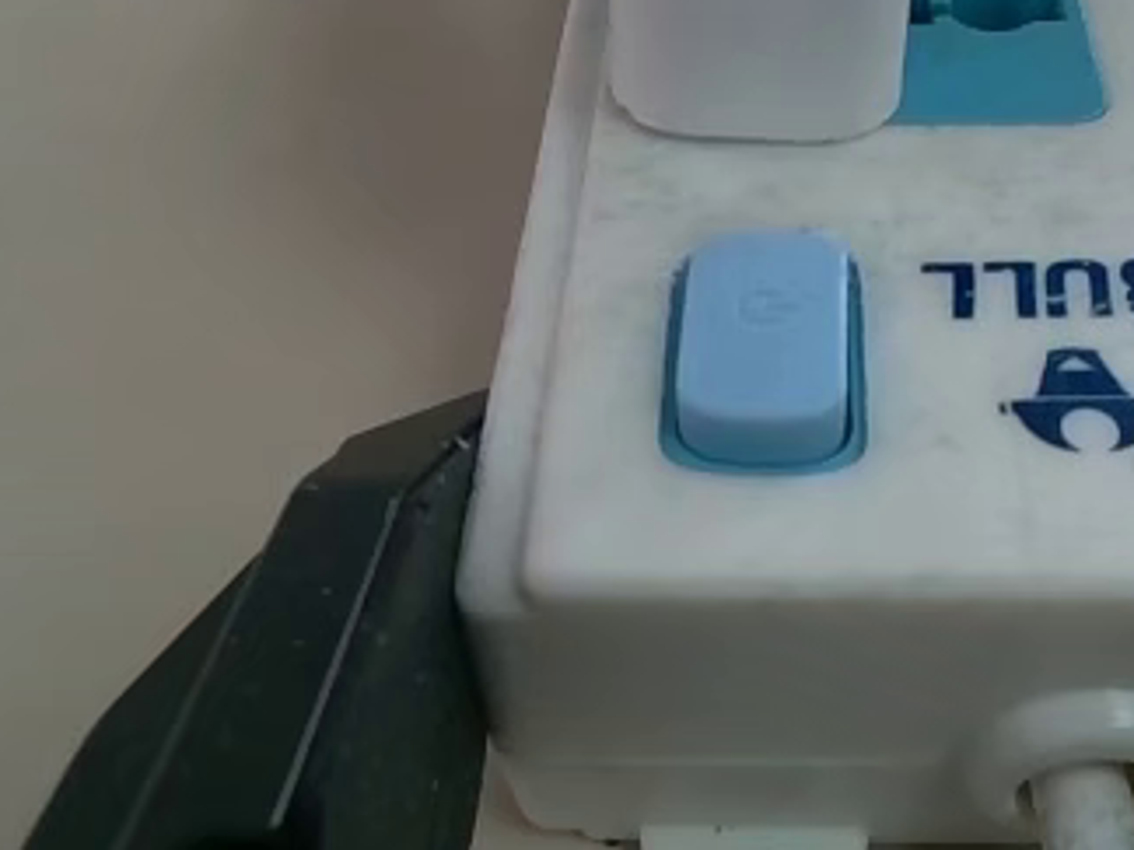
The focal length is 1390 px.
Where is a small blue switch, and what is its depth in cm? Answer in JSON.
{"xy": [761, 313], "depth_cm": 9.0}
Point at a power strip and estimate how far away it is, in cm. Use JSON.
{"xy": [1034, 508], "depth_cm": 8.4}
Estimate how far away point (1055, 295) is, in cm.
9.6
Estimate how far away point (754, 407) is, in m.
0.085
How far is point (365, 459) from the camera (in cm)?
8.6
